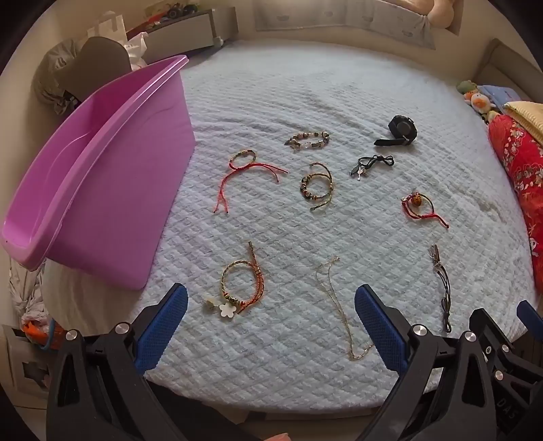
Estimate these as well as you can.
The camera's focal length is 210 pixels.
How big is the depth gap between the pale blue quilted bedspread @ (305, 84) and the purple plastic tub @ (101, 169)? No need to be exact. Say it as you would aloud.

Thirty-five centimetres

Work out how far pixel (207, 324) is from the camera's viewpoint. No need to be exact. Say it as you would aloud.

Twenty-two centimetres

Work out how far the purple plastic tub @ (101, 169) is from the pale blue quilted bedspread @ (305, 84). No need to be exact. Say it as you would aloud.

Fifty-five centimetres

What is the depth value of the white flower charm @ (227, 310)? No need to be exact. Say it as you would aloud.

Twenty-three centimetres

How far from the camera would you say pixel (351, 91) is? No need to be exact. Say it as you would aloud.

Forty-seven centimetres

